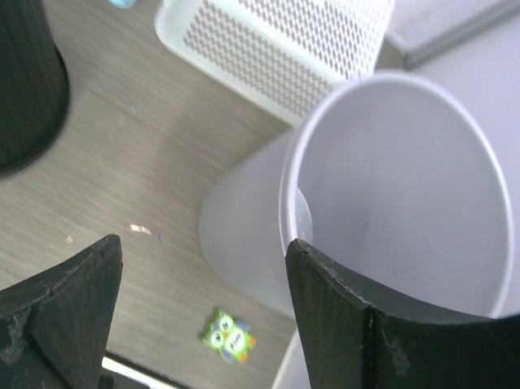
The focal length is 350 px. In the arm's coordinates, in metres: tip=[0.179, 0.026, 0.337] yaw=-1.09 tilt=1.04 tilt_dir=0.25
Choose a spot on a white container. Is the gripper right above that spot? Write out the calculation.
White container: at (388, 162)
Spot straight below the gripper: (115, 243)
Offset right in the picture: about 0.282 m
Offset up in the picture: about 0.091 m
Picture right, in the arm's axes = (cos(yaw), sin(yaw)) = (cos(-1.09), sin(-1.09)) = (0.462, -0.887)
Picture up, in the arm's axes = (-sin(yaw), cos(yaw)) = (0.887, 0.462)
Move = offset right * picture right + offset up * picture up = 0.282 * (0.462, -0.887) + 0.091 * (0.887, 0.462) = (0.211, -0.208) m
New position = tip + move = (0.179, 0.026) + (0.211, -0.208) = (0.390, -0.182) m
Length of the move = sqrt(0.211^2 + (-0.208)^2) = 0.296 m
Lined up (within 0.02 m)? 0.296 >= 0.02, so no
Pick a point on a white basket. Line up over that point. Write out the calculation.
White basket: at (279, 48)
Spot straight below the gripper: (115, 243)
Offset right in the picture: about 0.195 m
Offset up in the picture: about 0.257 m
Picture right, in the arm's axes = (cos(yaw), sin(yaw)) = (cos(-1.09), sin(-1.09)) = (0.462, -0.887)
Picture up, in the arm's axes = (-sin(yaw), cos(yaw)) = (0.887, 0.462)
Move = offset right * picture right + offset up * picture up = 0.195 * (0.462, -0.887) + 0.257 * (0.887, 0.462) = (0.318, -0.054) m
New position = tip + move = (0.179, 0.026) + (0.318, -0.054) = (0.497, -0.028) m
Length of the move = sqrt(0.318^2 + (-0.054)^2) = 0.323 m
Lined up to begin with (within 0.02 m)? 0.323 >= 0.02, so no
